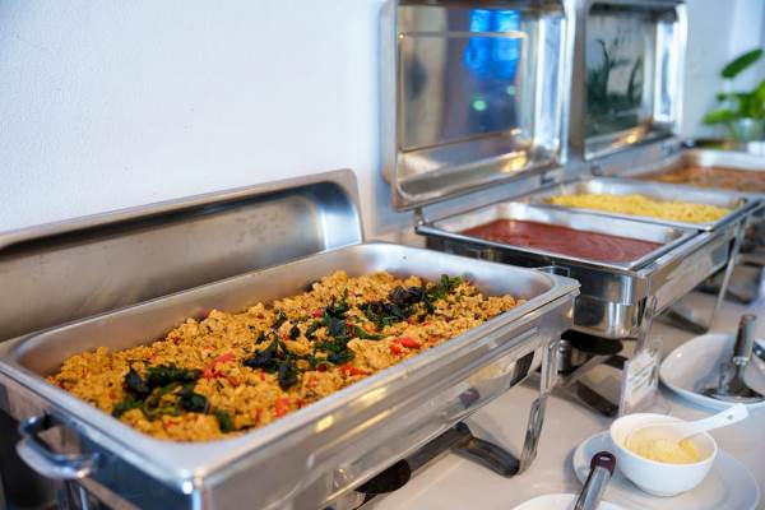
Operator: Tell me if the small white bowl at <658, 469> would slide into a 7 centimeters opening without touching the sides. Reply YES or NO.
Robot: NO
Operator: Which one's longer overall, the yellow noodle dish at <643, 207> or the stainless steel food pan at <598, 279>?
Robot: That's the stainless steel food pan.
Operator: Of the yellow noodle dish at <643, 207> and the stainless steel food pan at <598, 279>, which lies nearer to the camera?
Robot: The stainless steel food pan is the nearer one.
